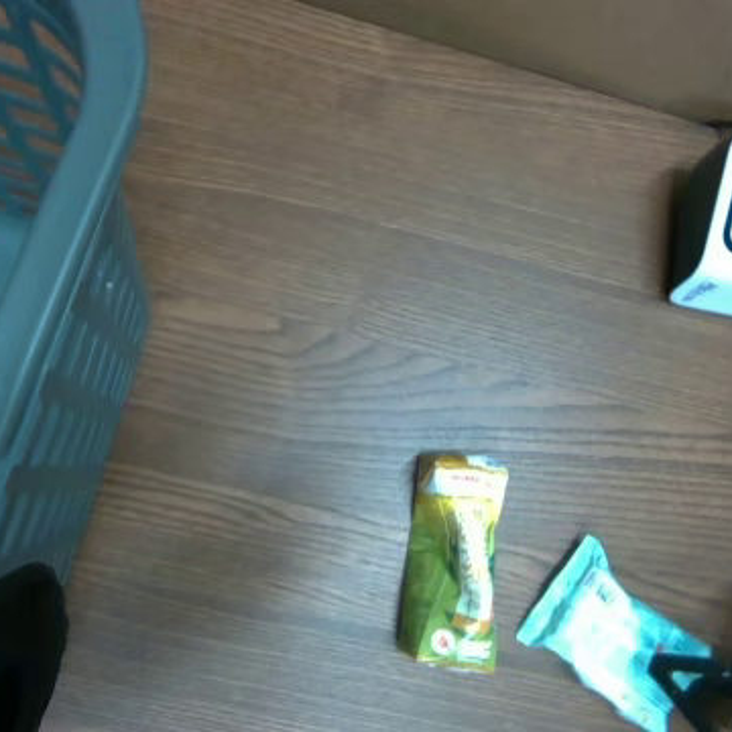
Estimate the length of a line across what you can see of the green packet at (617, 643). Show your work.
True span ≈ 6.9 cm
Opposite edges: (587, 685), (646, 604)
Apparent span = √((646 - 587)² + (685 - 604)²) = 100 px
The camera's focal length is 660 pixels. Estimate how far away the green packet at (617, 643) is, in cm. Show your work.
Distance = focal length · true span / apparent span = 660 · 6.9 / 100 = 45.5 cm
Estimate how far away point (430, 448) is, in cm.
47.2
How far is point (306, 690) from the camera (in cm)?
43.1
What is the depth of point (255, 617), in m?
0.434
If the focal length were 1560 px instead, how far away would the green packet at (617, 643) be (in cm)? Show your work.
Distance = focal length · true span / apparent span = 1560 · 6.9 / 100 = 107.6 cm
